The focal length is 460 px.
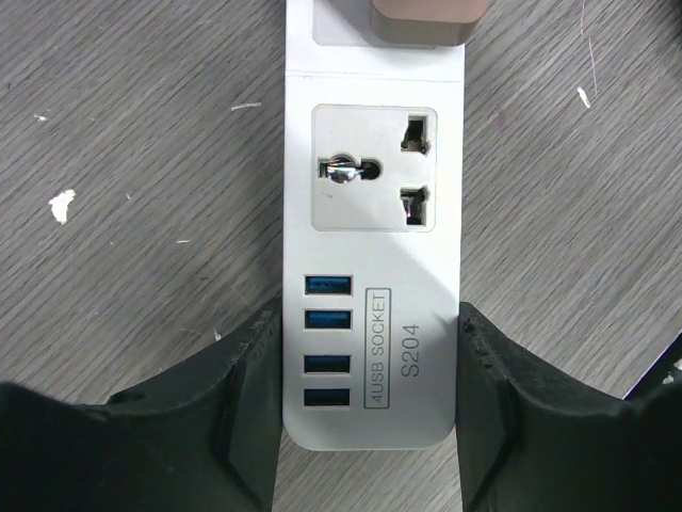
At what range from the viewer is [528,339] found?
6.53 inches

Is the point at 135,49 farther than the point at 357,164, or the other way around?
the point at 135,49

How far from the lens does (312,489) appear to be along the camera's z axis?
6.21 inches

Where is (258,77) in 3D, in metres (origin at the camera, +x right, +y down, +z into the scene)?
(-0.027, -0.059, 0.154)

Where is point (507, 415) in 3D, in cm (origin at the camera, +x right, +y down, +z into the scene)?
(3.0, 2.9, 8.0)

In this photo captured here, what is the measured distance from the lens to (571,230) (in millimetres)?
167

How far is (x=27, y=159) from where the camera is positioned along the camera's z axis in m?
0.15

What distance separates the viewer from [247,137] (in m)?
0.15

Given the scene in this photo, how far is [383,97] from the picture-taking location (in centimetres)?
12.2

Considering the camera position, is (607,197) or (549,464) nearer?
(549,464)

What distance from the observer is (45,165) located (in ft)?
0.48

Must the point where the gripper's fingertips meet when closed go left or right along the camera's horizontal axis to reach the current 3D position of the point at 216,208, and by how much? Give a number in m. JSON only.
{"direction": "left", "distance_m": 0.049}

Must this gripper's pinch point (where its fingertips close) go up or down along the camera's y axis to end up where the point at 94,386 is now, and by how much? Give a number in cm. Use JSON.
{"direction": "down", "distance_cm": 2.2}

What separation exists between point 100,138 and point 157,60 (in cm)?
3.0

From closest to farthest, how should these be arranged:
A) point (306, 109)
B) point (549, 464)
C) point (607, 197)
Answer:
point (549, 464) → point (306, 109) → point (607, 197)

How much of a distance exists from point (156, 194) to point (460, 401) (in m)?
0.11

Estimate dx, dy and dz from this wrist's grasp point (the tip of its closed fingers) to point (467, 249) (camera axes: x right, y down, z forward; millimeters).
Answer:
(37, -21, 14)

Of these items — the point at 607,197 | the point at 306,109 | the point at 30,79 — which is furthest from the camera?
the point at 607,197

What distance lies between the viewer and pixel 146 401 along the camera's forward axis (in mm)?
72

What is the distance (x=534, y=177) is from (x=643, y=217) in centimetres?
4.8

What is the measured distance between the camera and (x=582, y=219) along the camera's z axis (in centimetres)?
16.7

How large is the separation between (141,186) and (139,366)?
0.189 feet

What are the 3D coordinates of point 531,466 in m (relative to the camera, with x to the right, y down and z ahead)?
(0.029, 0.032, 0.068)

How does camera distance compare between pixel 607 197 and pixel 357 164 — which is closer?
pixel 357 164

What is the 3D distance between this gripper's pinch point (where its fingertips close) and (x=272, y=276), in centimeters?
3.4

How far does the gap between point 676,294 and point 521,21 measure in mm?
122

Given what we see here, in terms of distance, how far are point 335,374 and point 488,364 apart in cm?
4.7
